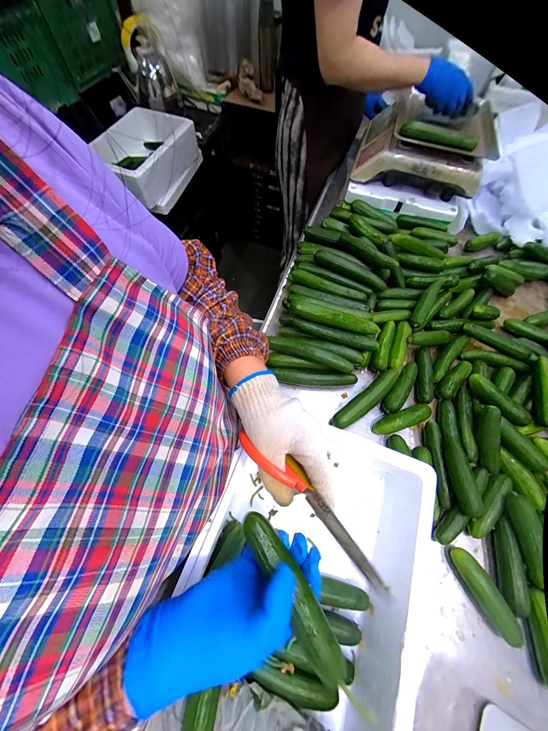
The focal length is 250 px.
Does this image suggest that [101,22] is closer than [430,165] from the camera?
No

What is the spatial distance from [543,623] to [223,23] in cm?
212.3

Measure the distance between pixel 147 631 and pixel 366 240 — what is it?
70.2 cm

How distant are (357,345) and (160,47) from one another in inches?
65.75

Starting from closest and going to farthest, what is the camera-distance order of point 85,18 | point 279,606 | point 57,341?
point 57,341
point 279,606
point 85,18

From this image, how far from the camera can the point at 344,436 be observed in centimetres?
36.0

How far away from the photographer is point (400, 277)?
58.5 centimetres

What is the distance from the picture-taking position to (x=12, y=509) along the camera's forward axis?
0.405 ft

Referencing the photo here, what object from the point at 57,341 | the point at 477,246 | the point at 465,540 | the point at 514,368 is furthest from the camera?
the point at 477,246

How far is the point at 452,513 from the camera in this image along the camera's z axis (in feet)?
1.332

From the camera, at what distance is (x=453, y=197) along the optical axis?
626mm

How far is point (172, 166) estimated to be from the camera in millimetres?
1205

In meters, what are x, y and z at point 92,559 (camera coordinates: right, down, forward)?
(-0.106, 0.113, 0.146)

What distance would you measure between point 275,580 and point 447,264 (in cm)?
72.3

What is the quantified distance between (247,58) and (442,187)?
59.08 inches

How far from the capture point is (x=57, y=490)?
0.140m

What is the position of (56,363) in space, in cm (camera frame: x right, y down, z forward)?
(-12.3, -0.1, 14.1)

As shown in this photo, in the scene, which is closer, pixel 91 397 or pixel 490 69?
pixel 91 397

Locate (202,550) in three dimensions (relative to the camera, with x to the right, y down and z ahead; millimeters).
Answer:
(-85, 219, 297)

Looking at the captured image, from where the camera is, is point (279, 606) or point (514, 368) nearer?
point (279, 606)

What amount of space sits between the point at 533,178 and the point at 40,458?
3.207 feet

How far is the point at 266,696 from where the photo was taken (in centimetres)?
29.4

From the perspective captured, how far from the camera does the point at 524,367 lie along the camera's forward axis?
513 millimetres
